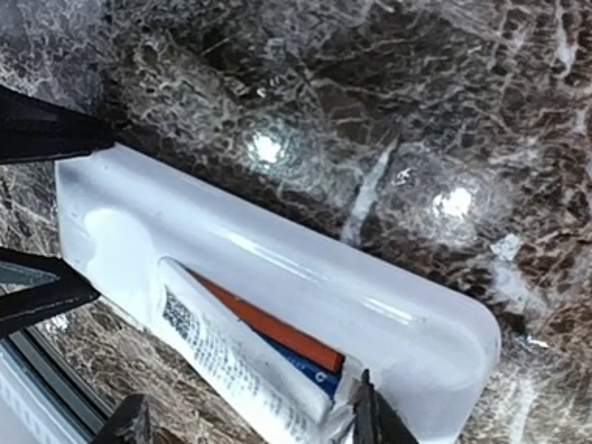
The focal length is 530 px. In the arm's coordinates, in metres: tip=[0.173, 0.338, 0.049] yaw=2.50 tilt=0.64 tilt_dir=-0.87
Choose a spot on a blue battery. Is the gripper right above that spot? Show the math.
Blue battery: at (321, 377)
Spot straight below the gripper: (277, 391)
Gap right in the image: about 0.008 m
Gap up in the image: about 0.005 m
Image right, in the arm's axes = (cos(yaw), sin(yaw)) = (cos(2.50), sin(2.50)) = (-0.801, 0.598)
Image up, in the arm's axes = (-sin(yaw), cos(yaw)) = (-0.598, -0.801)
Move = gap right * image right + gap up * image up = 0.008 * (-0.801, 0.598) + 0.005 * (-0.598, -0.801) = (-0.009, 0.001) m
New position = tip + move = (0.173, 0.338) + (-0.009, 0.001) = (0.164, 0.339) m
Distance to move = sqrt((-0.009)^2 + 0.001^2) = 0.009 m
Lined up (within 0.02 m)? 0.009 < 0.02, so yes
